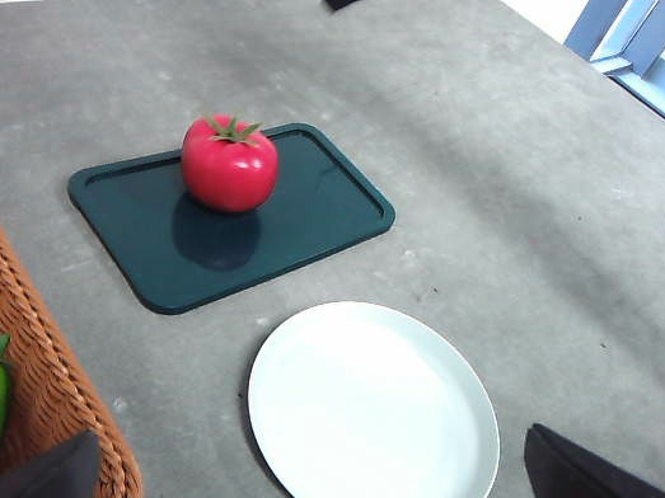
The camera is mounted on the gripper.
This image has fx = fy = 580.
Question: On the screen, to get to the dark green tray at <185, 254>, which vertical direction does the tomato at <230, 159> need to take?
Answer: down

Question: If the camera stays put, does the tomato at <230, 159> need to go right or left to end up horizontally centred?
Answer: right

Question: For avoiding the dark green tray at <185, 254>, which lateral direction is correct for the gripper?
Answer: right

